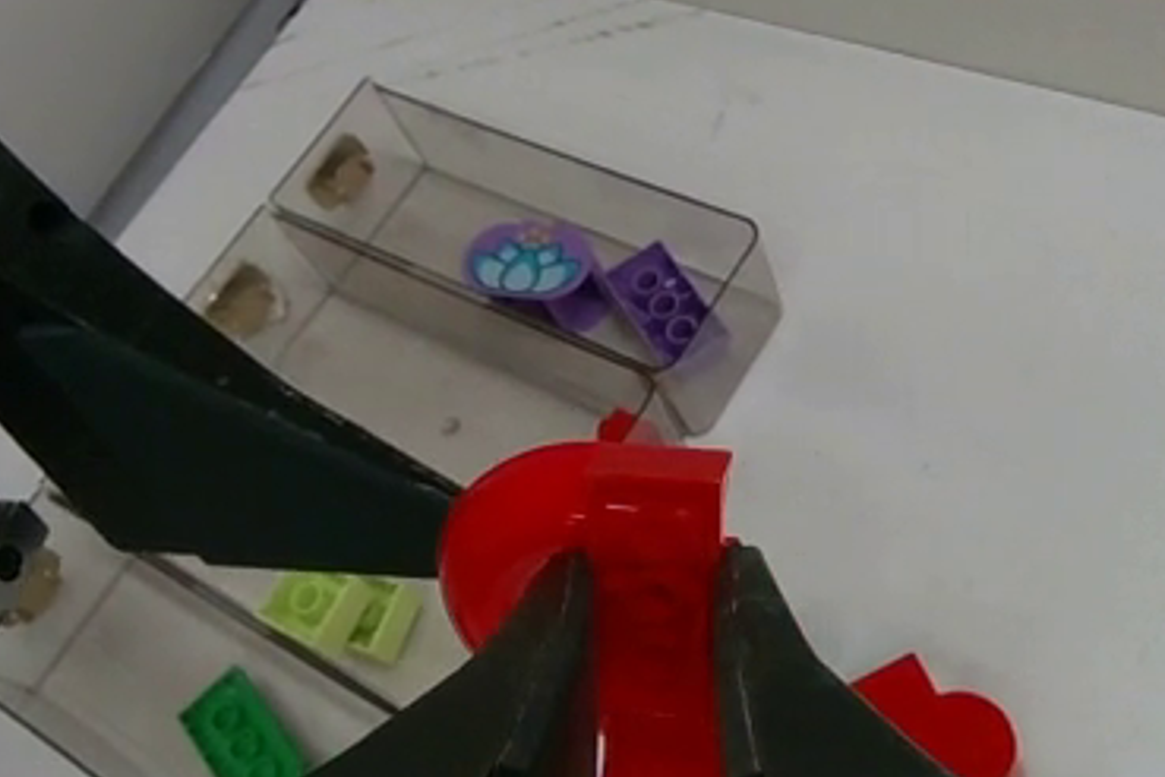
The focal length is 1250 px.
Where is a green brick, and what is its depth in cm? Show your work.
Location: (244, 734)
Edge pixels: (207, 762), (278, 715)
Apparent span = sqrt((278 - 207)^2 + (762 - 715)^2) = 85 px
Physical span ≈ 3.4 cm
Depth = focal length * physical span / apparent span = 1250 * 3.4 / 85 = 50.0 cm
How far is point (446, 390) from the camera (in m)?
0.580
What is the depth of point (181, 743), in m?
0.528
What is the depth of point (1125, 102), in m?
0.561
